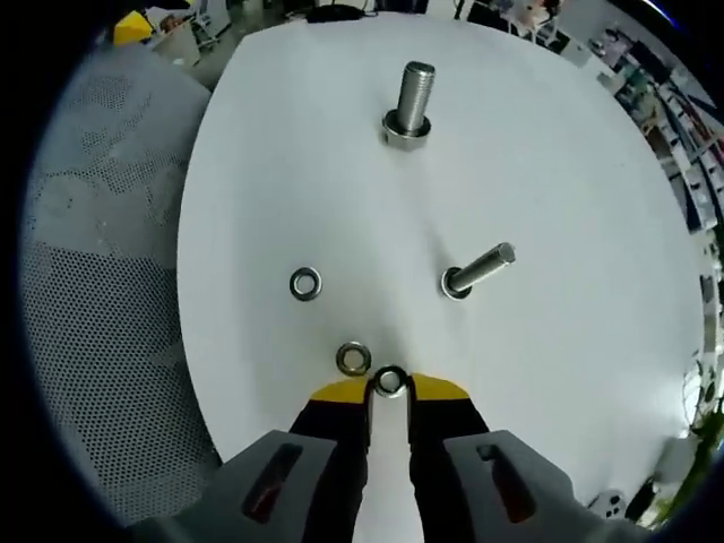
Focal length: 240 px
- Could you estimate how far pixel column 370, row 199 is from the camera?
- 5.9 inches
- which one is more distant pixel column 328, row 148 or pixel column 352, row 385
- pixel column 328, row 148
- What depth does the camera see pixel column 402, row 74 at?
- 7.7 inches
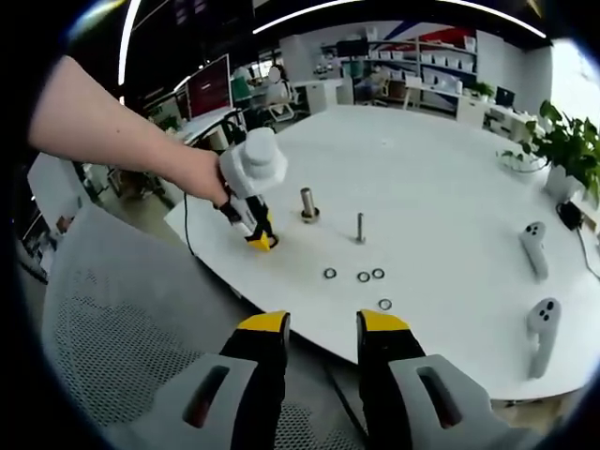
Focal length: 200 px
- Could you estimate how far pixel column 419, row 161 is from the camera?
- 19.2 inches
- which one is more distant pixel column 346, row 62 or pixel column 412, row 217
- pixel column 346, row 62
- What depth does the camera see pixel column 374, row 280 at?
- 10.8 inches
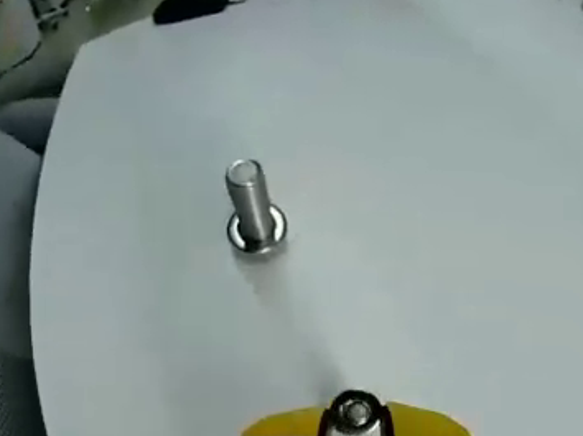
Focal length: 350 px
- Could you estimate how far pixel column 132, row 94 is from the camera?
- 13.1 inches
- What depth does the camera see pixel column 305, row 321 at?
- 7.6 inches
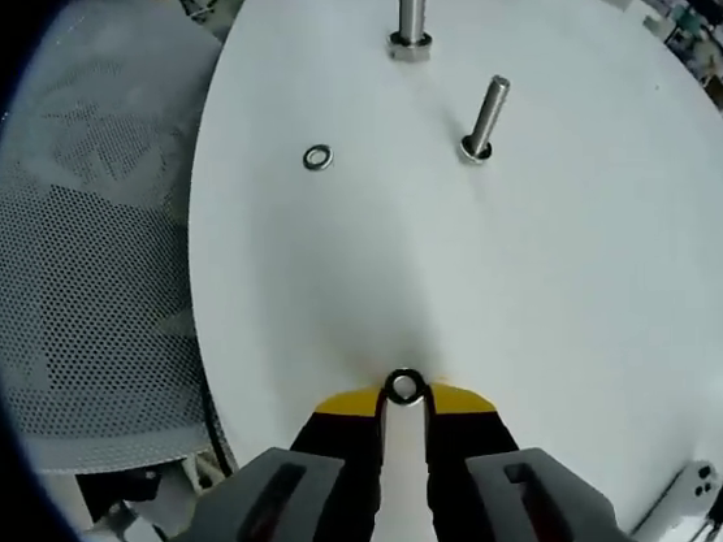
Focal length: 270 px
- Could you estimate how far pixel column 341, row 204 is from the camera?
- 5.9 inches
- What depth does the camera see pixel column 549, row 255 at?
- 5.0 inches
